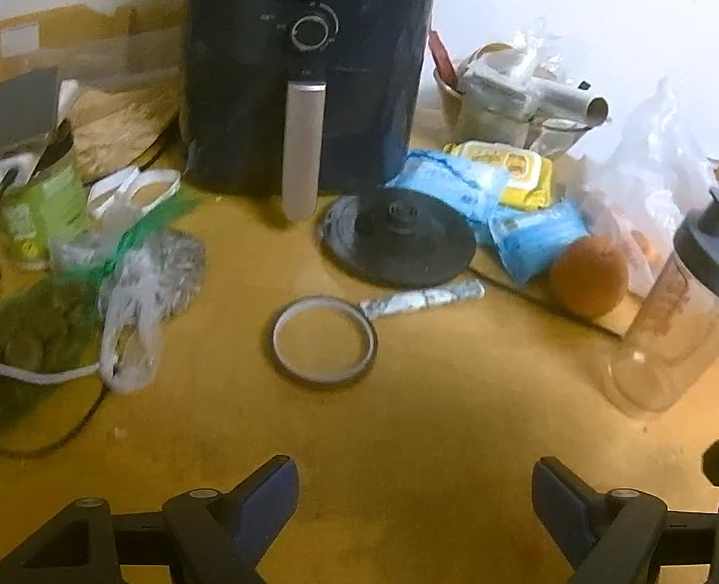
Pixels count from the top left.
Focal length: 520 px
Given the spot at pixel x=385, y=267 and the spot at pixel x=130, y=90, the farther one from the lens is the spot at pixel x=130, y=90.
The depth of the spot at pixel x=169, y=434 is thirty-four centimetres.
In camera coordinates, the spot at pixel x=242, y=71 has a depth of forty-four centimetres.
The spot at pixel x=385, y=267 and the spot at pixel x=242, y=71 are twenty-three centimetres apart.
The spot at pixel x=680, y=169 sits fifty-one centimetres from the camera.
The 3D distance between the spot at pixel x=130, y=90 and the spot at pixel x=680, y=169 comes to seventy-two centimetres.
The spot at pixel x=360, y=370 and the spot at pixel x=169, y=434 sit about fifteen centimetres from each other.
